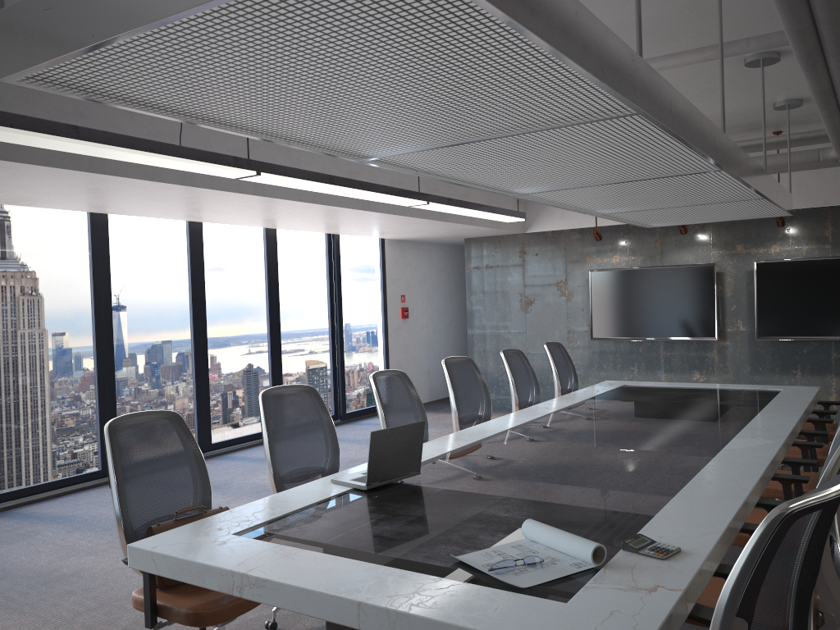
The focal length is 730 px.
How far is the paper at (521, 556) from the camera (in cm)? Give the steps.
Endpoints: (454, 557), (606, 552)
Physical span ≈ 50.5 cm
Span in pixels = sqrt((606 - 454)^2 + (557 - 552)^2) = 152 px
Depth = focal length * physical span / span in pixels = 730 * 50.5 / 152 = 242.5 cm
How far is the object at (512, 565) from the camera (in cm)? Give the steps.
Endpoints: (488, 569), (542, 558)
Physical span ≈ 17.7 cm
Span in pixels = sqrt((542 - 488)^2 + (569 - 558)^2) = 55 px
Depth = focal length * physical span / span in pixels = 730 * 17.7 / 55 = 234.9 cm
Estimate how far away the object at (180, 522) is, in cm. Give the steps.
Endpoints: (210, 509), (162, 589)
Physical span ≈ 40.8 cm
Span in pixels = sqrt((210 - 162)^2 + (589 - 509)^2) = 93 px
Depth = focal length * physical span / span in pixels = 730 * 40.8 / 93 = 320.3 cm
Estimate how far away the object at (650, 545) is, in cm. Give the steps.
Endpoints: (624, 540), (676, 553)
Physical span ≈ 18.0 cm
Span in pixels = sqrt((676 - 624)^2 + (553 - 540)^2) = 54 px
Depth = focal length * physical span / span in pixels = 730 * 18.0 / 54 = 243.3 cm
